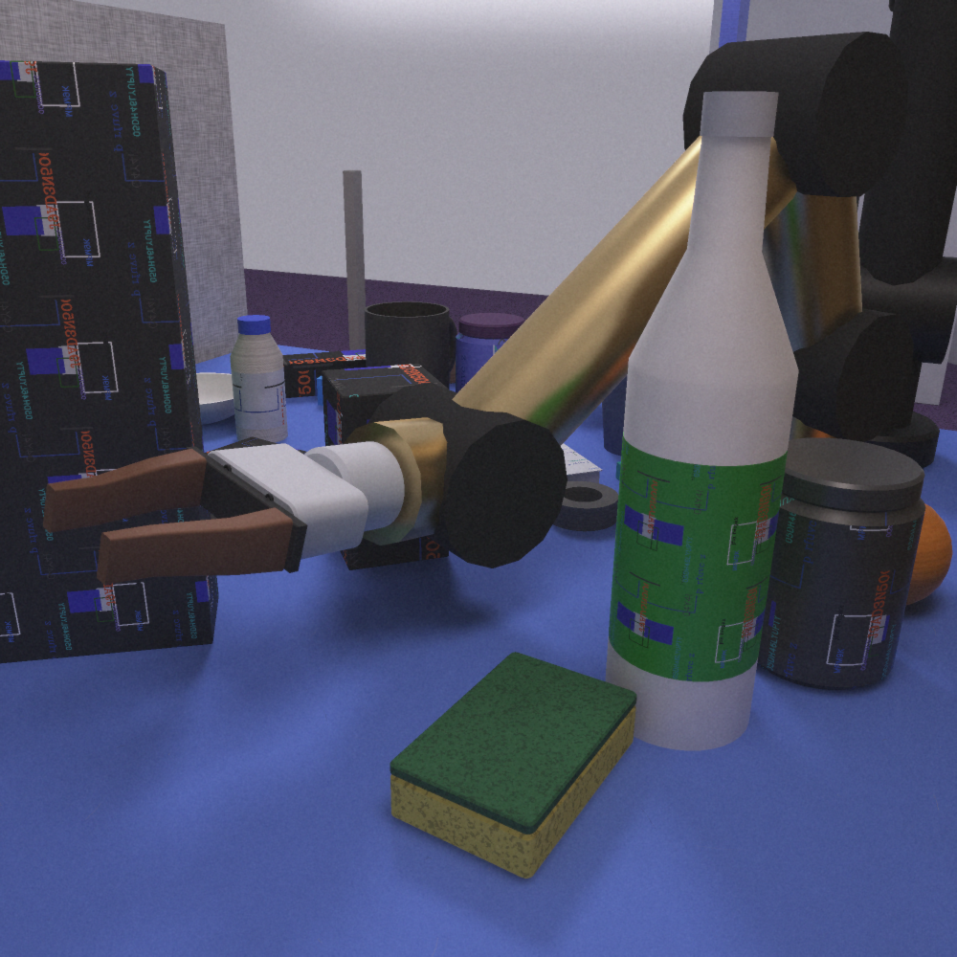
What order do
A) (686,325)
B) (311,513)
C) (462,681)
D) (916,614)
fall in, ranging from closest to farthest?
(686,325) < (311,513) < (462,681) < (916,614)

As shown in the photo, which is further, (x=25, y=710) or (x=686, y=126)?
(x=686, y=126)

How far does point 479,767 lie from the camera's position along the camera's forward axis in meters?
0.391

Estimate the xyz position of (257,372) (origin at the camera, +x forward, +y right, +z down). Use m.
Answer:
(0.850, -0.206, -0.099)

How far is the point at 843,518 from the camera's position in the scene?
0.462 metres

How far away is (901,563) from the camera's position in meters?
0.473

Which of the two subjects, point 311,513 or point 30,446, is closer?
point 311,513

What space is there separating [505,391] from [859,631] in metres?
0.231

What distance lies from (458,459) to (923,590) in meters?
0.304

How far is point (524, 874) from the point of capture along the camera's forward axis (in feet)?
1.208

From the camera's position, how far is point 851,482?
1.507 ft

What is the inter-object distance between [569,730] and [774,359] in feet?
0.619

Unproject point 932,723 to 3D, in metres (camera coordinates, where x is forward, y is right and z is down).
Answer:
(0.473, 0.236, 0.128)

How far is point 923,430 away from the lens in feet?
2.716

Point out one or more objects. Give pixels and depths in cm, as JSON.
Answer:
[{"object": "jar", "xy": [841, 563], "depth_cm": 46.7}]

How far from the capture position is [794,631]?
1.608 feet

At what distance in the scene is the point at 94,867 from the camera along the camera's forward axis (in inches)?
14.73

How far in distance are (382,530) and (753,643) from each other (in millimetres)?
204
